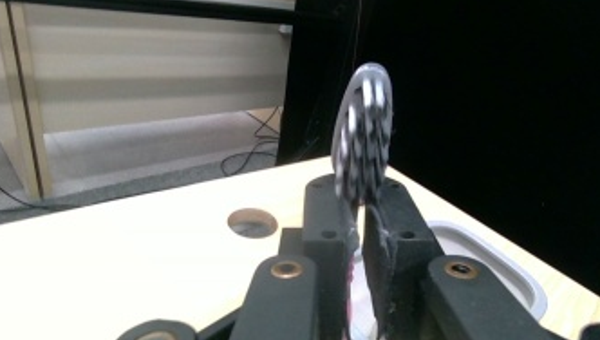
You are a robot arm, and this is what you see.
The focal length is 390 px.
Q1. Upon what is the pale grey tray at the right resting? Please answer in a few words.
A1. On the light-coloured tabletop.

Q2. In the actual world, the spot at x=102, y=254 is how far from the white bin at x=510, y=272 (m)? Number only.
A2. 0.295

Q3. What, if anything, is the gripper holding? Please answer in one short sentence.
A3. The gripper is holding a shiny, silver-coloured object with a rounded top and a ridged surface.

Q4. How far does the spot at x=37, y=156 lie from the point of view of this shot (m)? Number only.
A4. 1.311

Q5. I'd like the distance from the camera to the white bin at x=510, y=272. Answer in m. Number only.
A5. 0.205

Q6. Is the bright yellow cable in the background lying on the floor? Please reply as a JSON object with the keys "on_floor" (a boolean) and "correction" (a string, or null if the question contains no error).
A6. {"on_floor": true, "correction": "The cable on the floor is black rather than bright yellow."}

